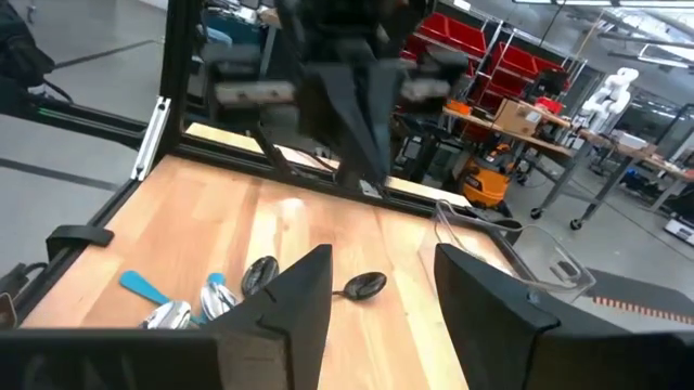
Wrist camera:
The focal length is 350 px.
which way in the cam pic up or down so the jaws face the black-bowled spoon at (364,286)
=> down
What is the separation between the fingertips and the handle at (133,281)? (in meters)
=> roughly 0.385 meters
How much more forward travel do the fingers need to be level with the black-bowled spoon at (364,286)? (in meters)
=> roughly 0.323 meters
